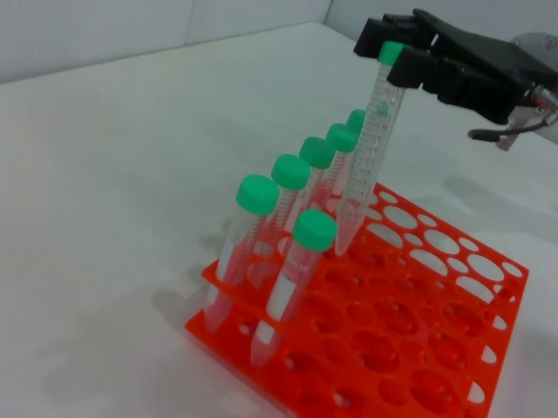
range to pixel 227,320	34 centimetres
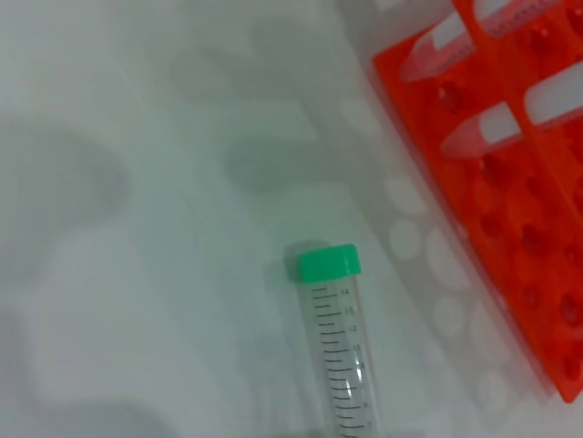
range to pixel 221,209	18 centimetres
